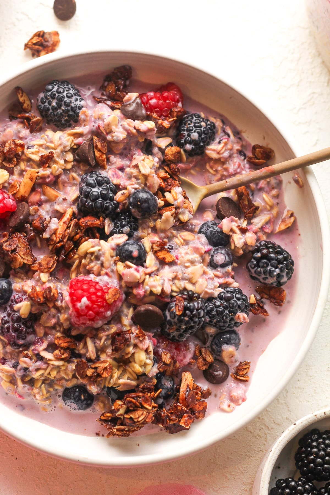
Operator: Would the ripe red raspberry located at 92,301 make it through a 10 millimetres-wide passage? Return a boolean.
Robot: false
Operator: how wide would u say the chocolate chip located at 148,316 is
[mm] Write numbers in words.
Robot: eleven millimetres
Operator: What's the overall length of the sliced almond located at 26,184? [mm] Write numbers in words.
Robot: fifteen millimetres
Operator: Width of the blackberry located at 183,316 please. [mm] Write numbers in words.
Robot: sixteen millimetres
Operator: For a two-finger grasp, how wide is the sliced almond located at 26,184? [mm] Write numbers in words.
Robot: five millimetres
